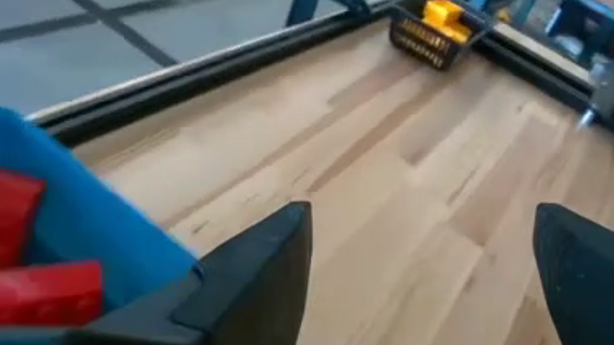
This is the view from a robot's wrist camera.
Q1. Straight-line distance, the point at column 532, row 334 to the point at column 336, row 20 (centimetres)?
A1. Roughly 42.8 centimetres

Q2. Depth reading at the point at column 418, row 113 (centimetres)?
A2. Roughly 55.5 centimetres

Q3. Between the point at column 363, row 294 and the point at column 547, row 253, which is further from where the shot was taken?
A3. The point at column 363, row 294

